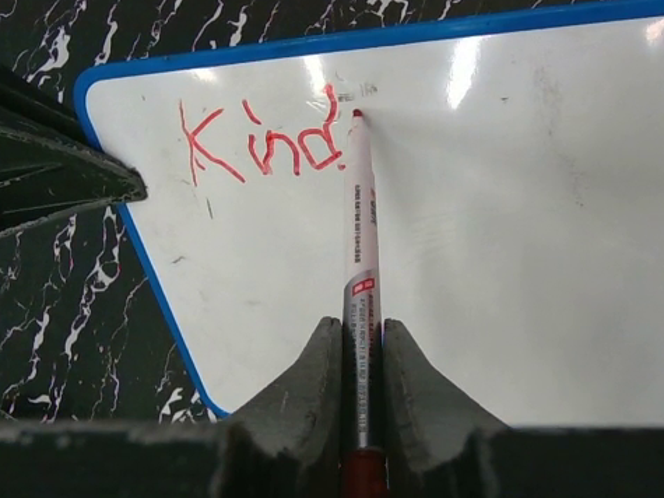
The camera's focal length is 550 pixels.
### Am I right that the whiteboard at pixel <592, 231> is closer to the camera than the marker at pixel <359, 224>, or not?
No

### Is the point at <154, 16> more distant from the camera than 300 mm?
Yes

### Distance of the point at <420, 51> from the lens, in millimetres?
Around 194 mm

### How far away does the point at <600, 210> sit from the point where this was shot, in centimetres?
Around 19.9 cm

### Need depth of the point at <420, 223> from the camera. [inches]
Around 9.0 in

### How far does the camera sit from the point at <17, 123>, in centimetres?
Around 24.5 cm

